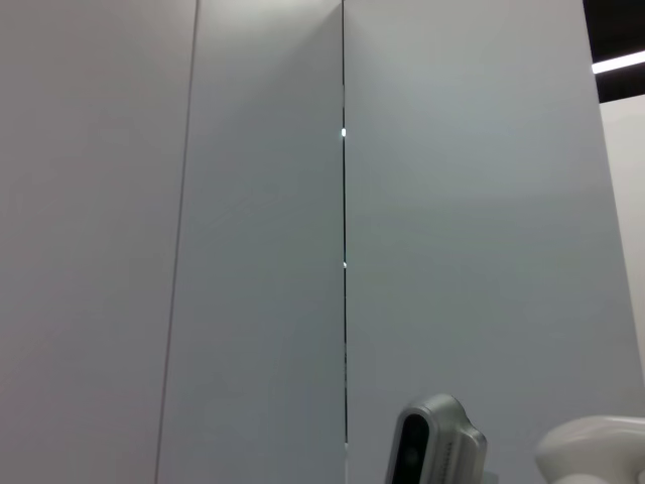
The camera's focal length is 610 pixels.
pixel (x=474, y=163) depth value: 90.4 cm
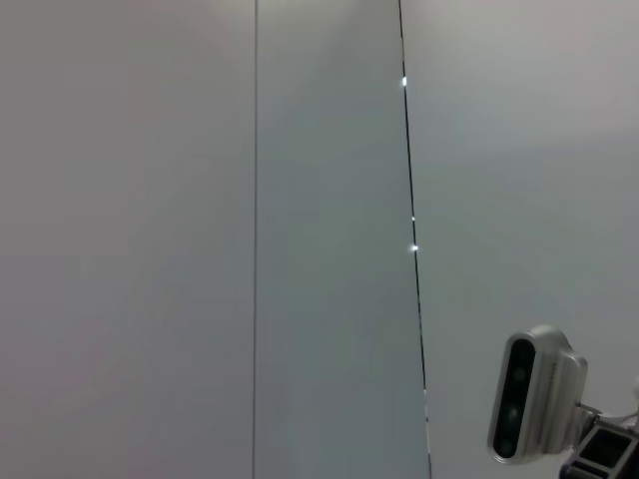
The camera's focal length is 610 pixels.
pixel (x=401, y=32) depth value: 104.4 cm
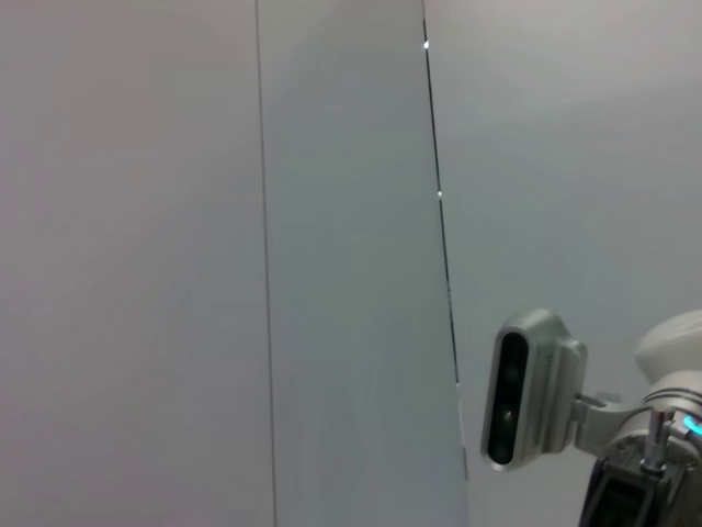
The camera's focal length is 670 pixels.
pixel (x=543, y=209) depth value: 90.3 cm
